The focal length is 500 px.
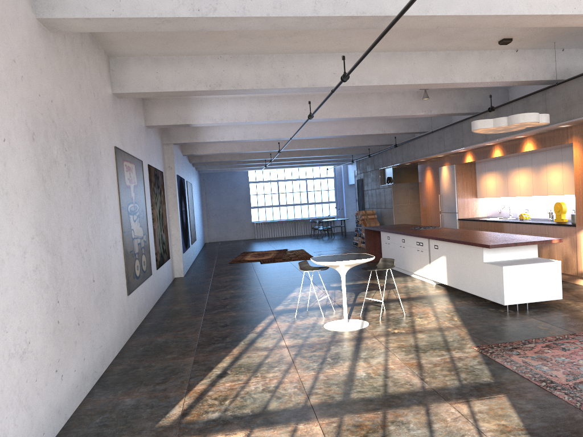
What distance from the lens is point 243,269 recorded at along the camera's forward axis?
13.8m

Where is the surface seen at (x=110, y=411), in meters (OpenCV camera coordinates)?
(-1.80, 1.62, 4.48)

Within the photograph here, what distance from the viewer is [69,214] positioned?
190 inches

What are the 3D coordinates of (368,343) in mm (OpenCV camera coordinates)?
(668, 1365, 6042)

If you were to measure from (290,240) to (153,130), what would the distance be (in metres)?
12.6

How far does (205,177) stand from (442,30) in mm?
20296

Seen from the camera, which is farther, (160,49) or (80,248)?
(160,49)

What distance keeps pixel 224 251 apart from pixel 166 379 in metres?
14.8

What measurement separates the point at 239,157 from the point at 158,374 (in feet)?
46.4

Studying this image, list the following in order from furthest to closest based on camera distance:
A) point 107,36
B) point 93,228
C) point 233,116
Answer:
point 233,116
point 107,36
point 93,228

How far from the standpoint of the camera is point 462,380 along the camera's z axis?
4659mm

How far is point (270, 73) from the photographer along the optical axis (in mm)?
7521

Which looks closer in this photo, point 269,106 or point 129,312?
point 129,312

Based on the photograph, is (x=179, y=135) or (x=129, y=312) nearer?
(x=129, y=312)

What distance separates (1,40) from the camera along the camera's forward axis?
3.59m

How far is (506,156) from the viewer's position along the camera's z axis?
10.9 metres

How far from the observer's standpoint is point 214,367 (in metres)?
5.53

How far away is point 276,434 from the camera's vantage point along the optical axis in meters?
3.82

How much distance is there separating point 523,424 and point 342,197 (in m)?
23.6

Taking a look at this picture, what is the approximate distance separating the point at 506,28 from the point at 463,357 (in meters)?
4.65

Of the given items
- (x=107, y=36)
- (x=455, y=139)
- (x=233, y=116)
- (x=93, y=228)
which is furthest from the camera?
(x=455, y=139)

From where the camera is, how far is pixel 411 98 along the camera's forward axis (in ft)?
35.8

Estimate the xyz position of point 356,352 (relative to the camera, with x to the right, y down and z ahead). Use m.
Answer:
(0.49, 1.40, 5.72)
